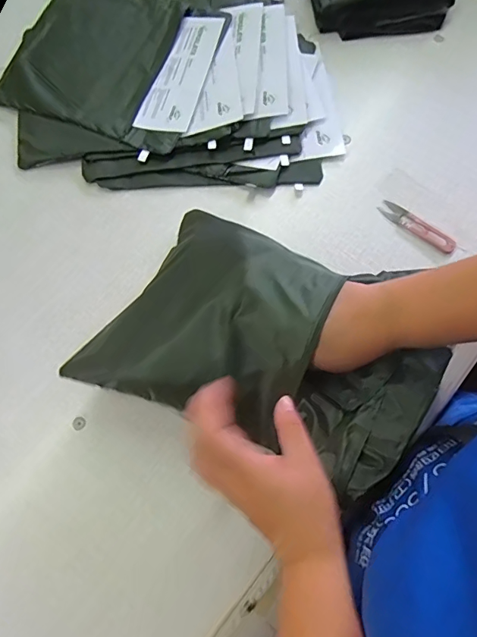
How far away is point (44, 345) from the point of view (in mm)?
513

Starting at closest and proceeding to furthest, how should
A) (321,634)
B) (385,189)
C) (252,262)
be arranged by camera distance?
(321,634) < (252,262) < (385,189)

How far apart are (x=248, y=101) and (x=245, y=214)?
16.2 cm

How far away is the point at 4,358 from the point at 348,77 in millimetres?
588

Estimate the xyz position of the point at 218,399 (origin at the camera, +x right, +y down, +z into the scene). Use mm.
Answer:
(-15, 60, 333)

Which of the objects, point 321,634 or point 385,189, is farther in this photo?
point 385,189

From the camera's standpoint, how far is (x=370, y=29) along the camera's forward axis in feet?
2.163

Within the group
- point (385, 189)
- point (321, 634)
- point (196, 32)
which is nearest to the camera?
point (321, 634)

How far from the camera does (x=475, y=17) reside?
670 mm

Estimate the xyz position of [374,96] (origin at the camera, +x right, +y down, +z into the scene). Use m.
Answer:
(0.192, -0.314, 0.618)

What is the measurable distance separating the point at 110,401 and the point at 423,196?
0.463m

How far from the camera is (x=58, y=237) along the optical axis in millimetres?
566

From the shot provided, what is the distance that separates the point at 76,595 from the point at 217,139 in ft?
1.790

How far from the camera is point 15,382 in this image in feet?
1.642

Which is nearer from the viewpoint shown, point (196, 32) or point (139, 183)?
point (139, 183)

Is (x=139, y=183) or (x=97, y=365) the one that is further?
(x=139, y=183)

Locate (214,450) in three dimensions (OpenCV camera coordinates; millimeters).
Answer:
(-18, 95, 321)

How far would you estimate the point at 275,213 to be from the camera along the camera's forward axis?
0.562 metres

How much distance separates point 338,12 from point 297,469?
0.657 m

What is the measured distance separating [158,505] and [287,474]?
0.208 meters

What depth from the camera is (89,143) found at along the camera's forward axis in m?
0.587

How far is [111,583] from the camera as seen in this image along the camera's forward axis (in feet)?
1.455

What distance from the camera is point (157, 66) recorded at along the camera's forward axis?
634 mm
